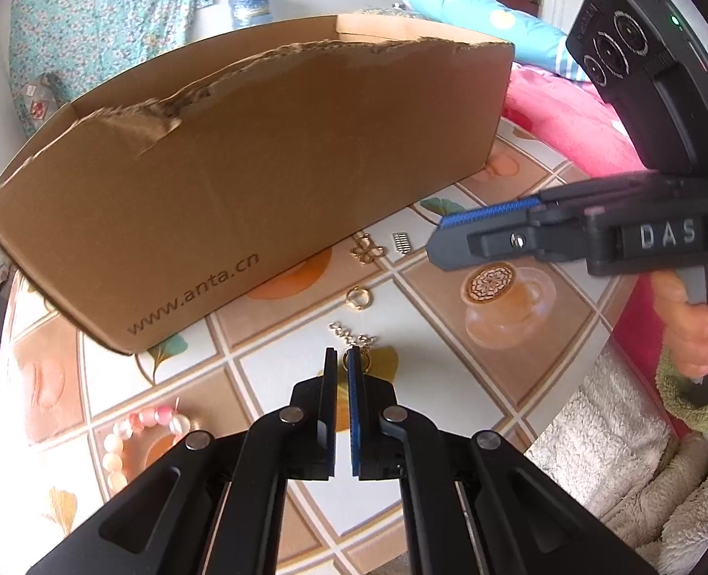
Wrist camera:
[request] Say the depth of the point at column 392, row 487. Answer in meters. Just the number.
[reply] 0.100
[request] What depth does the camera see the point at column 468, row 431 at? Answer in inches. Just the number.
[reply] 4.4
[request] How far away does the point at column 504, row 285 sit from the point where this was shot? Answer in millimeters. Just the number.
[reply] 157
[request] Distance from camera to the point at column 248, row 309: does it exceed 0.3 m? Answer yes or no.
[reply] no
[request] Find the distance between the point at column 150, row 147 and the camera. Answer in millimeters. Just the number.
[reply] 70
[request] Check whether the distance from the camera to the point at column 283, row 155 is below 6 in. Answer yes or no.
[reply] yes
